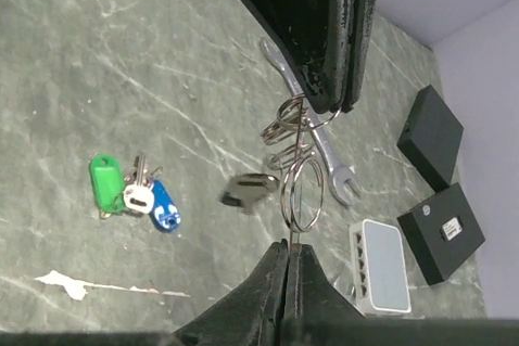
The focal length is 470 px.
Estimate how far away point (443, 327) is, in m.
0.034
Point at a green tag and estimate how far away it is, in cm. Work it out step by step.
Location: (108, 182)
Opposite edges: (103, 154), (113, 213)
Span in the image = √((113 − 103)² + (213 − 154)²) = 60 px
True span ≈ 4.9 cm
Depth = focal length × true span / span in the image = 470 × 4.9 / 60 = 38.4 cm
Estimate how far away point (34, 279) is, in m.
0.313
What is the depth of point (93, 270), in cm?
34.1
